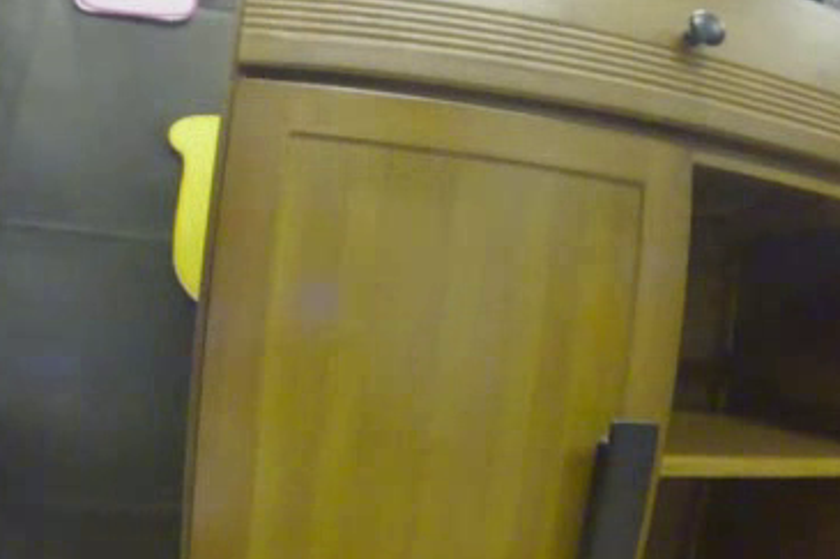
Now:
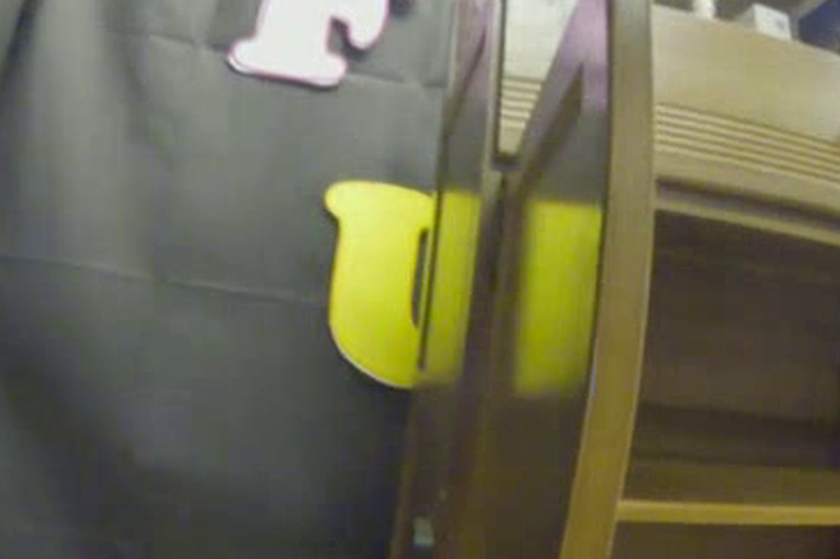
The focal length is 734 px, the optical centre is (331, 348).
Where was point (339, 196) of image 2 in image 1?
[183, 131]
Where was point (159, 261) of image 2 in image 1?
out of view
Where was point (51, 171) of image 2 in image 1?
out of view
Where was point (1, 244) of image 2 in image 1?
out of view
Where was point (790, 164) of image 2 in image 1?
[588, 65]
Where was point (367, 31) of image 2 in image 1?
out of view
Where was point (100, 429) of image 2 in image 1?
out of view
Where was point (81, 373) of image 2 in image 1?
out of view
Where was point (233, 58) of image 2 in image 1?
out of view
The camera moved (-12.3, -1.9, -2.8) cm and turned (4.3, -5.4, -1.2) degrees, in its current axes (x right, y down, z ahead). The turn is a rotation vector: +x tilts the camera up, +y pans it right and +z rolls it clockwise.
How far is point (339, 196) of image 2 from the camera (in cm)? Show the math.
Same point in image 1: (183, 131)
Lens distortion: too large to triangulate
Depth by eye ≈ 100.5 cm
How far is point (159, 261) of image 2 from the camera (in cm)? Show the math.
Same point in image 1: out of view, so can't triangulate
Depth by eye ≈ 95.7 cm
